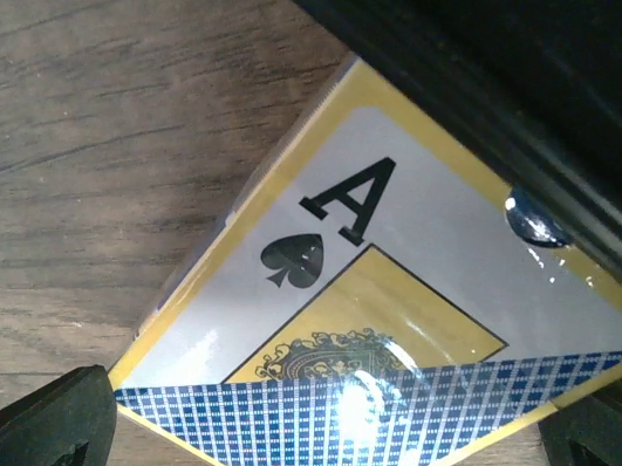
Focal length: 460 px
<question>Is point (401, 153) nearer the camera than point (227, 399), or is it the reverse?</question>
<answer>Going with point (401, 153).</answer>
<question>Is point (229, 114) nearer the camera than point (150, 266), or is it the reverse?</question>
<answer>Going with point (229, 114).</answer>
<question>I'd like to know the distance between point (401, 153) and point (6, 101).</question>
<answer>That's roughly 7.5 centimeters.</answer>
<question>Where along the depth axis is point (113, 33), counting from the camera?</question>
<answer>The depth is 7.6 centimeters.</answer>
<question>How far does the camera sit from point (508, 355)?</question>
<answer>Somewhere near 8.3 centimeters.</answer>
